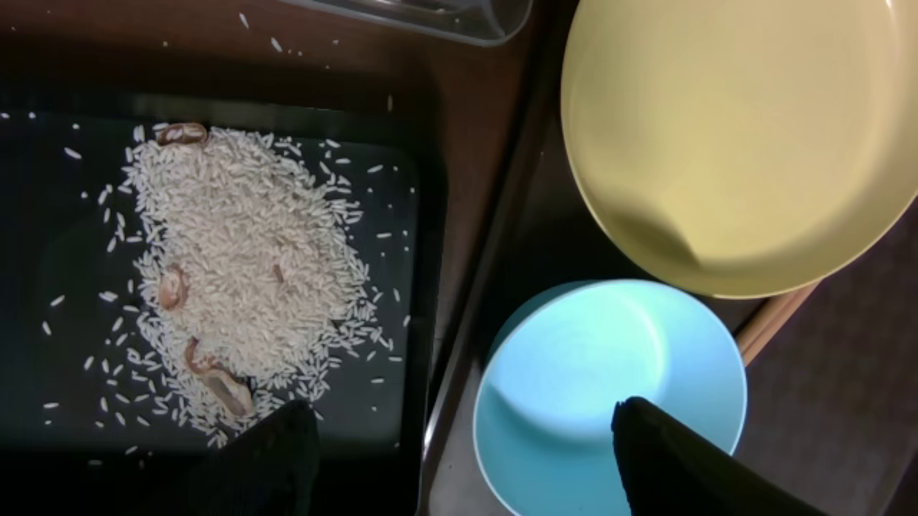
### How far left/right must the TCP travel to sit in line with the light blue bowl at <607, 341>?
7.4 centimeters to the right.

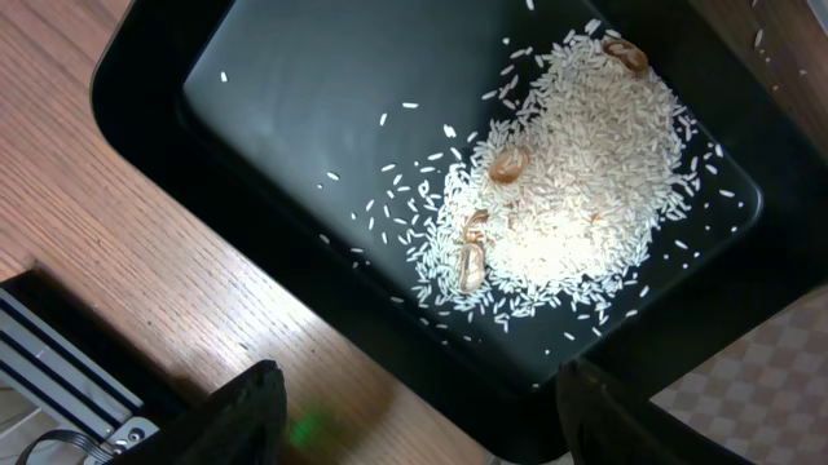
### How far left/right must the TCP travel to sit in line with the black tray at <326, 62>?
4.1 centimeters to the left.

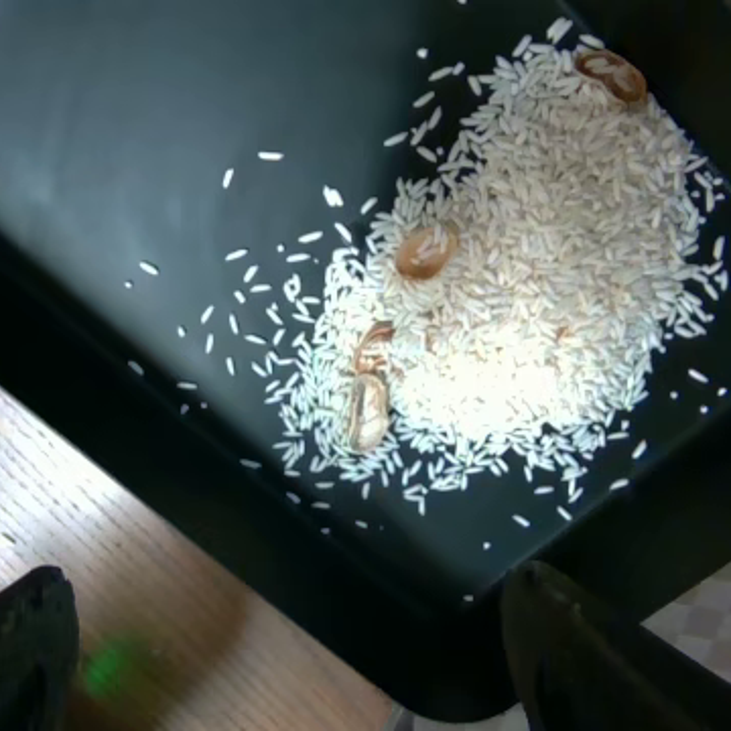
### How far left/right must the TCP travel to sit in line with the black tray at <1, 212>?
8.8 centimeters to the left.

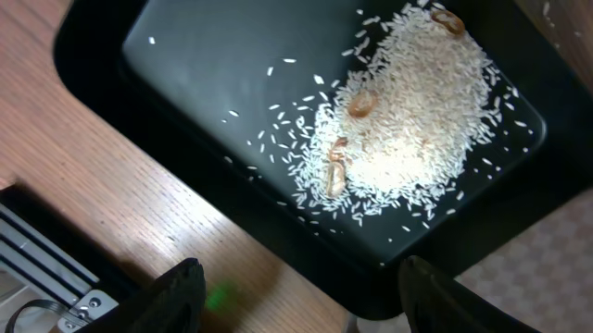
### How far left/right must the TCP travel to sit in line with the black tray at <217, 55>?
5.2 centimeters to the left.

